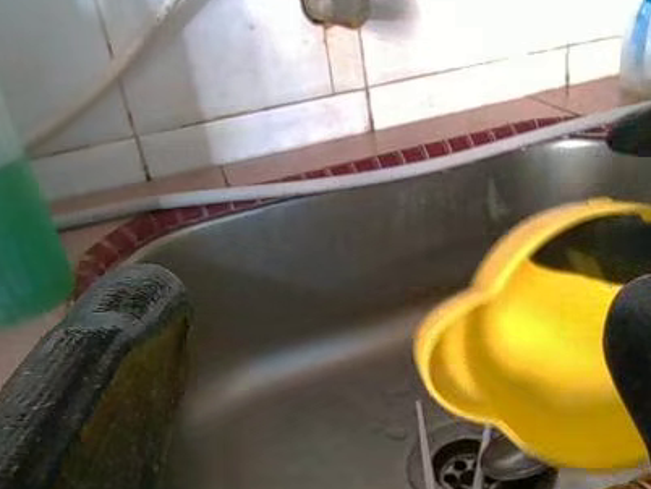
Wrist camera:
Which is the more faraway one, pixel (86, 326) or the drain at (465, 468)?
drain at (465, 468)
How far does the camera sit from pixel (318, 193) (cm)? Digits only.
47.8
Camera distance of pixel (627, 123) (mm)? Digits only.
275
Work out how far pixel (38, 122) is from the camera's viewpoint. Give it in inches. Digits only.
19.4
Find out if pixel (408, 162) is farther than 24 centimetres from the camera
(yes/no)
Yes.
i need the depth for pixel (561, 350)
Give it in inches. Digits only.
11.2
